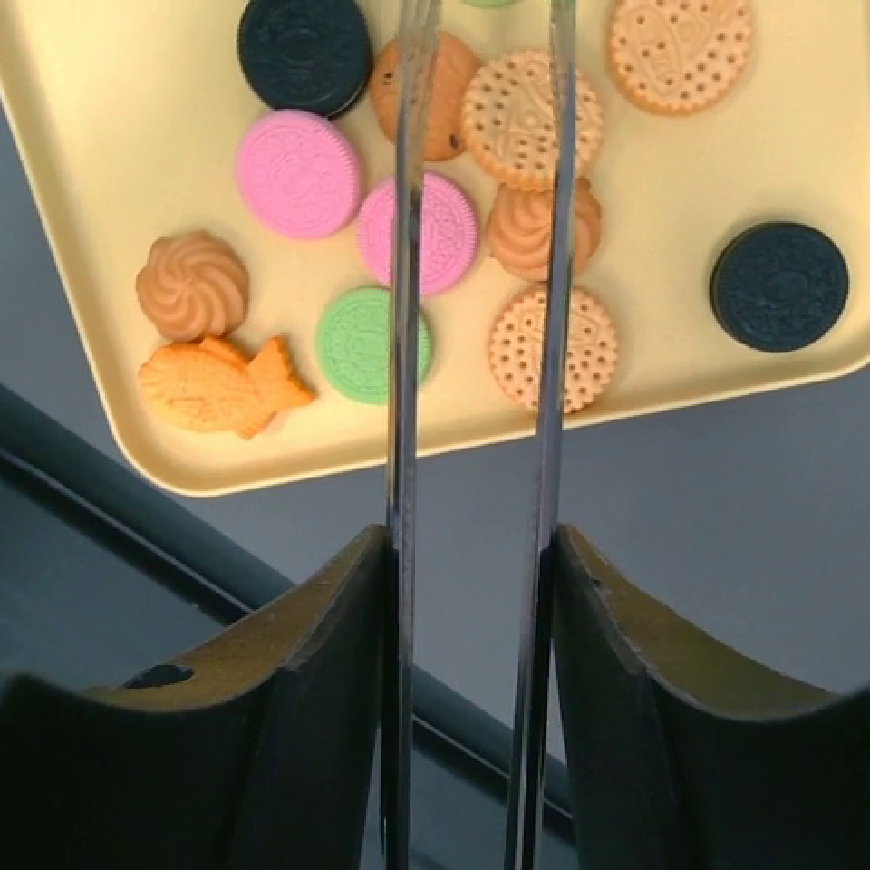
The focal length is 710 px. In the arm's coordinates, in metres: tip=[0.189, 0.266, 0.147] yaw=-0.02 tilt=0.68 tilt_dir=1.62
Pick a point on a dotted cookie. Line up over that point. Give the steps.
Dotted cookie: pixel (517, 334)
Going straight down, the gripper lands at: (492, 430)
Offset right in the picture ~ 0.008 m
Offset up in the picture ~ 0.037 m
Picture right, in the arm's axes = (cos(yaw), sin(yaw)) = (cos(-0.02), sin(-0.02)) = (1.000, -0.020)
Picture up, in the arm's axes = (-sin(yaw), cos(yaw)) = (0.020, 1.000)
Move = offset right * picture right + offset up * picture up = 0.008 * (1.000, -0.020) + 0.037 * (0.020, 1.000) = (0.009, 0.037) m
New position = tip + move = (0.189, 0.266) + (0.009, 0.037) = (0.198, 0.303) m
Length of the move = sqrt(0.009**2 + 0.037**2) = 0.038 m
Lined up to begin with (within 0.02 m)? 0.038 >= 0.02, so no
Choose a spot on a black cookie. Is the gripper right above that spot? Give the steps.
Black cookie: pixel (780, 281)
Going straight down, the gripper lands at: (492, 430)
Offset right in the picture ~ 0.102 m
Offset up in the picture ~ 0.057 m
Picture right, in the arm's axes = (cos(yaw), sin(yaw)) = (cos(-0.02), sin(-0.02)) = (1.000, -0.020)
Picture up, in the arm's axes = (-sin(yaw), cos(yaw)) = (0.020, 1.000)
Move = offset right * picture right + offset up * picture up = 0.102 * (1.000, -0.020) + 0.057 * (0.020, 1.000) = (0.103, 0.055) m
New position = tip + move = (0.189, 0.266) + (0.103, 0.055) = (0.292, 0.321) m
Length of the move = sqrt(0.103**2 + 0.055**2) = 0.117 m
Lined up (within 0.02 m)? 0.117 >= 0.02, so no
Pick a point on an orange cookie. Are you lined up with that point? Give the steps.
Orange cookie: pixel (678, 53)
Going straight down, the gripper lands at: (492, 430)
Offset right in the picture ~ 0.061 m
Offset up in the picture ~ 0.132 m
Picture right, in the arm's axes = (cos(yaw), sin(yaw)) = (cos(-0.02), sin(-0.02)) = (1.000, -0.020)
Picture up, in the arm's axes = (-sin(yaw), cos(yaw)) = (0.020, 1.000)
Move = offset right * picture right + offset up * picture up = 0.061 * (1.000, -0.020) + 0.132 * (0.020, 1.000) = (0.064, 0.131) m
New position = tip + move = (0.189, 0.266) + (0.064, 0.131) = (0.253, 0.397) m
Length of the move = sqrt(0.064**2 + 0.131**2) = 0.146 m
Lined up (within 0.02 m)? 0.146 >= 0.02, so no
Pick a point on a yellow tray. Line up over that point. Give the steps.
Yellow tray: pixel (131, 104)
Going straight down, the gripper lands at: (492, 430)
Offset right in the picture ~ -0.135 m
Offset up in the picture ~ 0.120 m
Picture right, in the arm's axes = (cos(yaw), sin(yaw)) = (cos(-0.02), sin(-0.02)) = (1.000, -0.020)
Picture up, in the arm's axes = (-sin(yaw), cos(yaw)) = (0.020, 1.000)
Move = offset right * picture right + offset up * picture up = -0.135 * (1.000, -0.020) + 0.120 * (0.020, 1.000) = (-0.133, 0.123) m
New position = tip + move = (0.189, 0.266) + (-0.133, 0.123) = (0.056, 0.389) m
Length of the move = sqrt((-0.133)**2 + 0.123**2) = 0.181 m
Lined up to begin with (within 0.02 m)? 0.181 >= 0.02, so no
